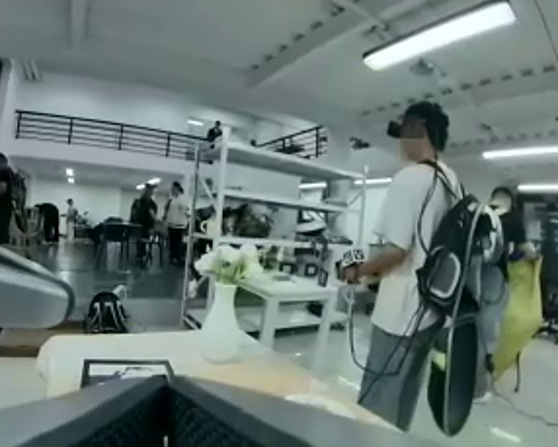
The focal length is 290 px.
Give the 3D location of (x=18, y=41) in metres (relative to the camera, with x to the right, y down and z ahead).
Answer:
(-2.178, -1.732, 1.682)

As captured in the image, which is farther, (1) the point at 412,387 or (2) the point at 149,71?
(2) the point at 149,71

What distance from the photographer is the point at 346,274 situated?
136.9 cm

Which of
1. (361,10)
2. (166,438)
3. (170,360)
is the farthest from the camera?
(361,10)

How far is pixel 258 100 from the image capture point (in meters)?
3.443

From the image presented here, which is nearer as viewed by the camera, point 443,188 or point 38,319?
point 38,319

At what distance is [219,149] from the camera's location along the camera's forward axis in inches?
101.18

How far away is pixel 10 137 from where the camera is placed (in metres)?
3.366

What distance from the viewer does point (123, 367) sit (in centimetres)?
53.9

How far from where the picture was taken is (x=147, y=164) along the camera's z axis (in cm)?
436.5

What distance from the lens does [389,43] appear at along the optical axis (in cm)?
214.5

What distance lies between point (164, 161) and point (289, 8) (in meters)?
3.101

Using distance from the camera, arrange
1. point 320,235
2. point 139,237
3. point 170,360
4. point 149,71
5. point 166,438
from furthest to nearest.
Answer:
1. point 139,237
2. point 320,235
3. point 149,71
4. point 170,360
5. point 166,438

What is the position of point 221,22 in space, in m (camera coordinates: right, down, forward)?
(-0.393, -1.773, 2.284)

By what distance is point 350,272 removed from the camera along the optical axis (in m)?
1.351

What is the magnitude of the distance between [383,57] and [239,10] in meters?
1.219

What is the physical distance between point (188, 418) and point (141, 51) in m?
3.239

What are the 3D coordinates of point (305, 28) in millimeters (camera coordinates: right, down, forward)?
(331, -1732, 2467)

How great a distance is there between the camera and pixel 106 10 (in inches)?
72.70

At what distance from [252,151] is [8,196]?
10.065ft

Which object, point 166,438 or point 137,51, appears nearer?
point 166,438

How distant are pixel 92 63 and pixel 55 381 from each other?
9.735 ft

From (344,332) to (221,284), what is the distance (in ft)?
11.347
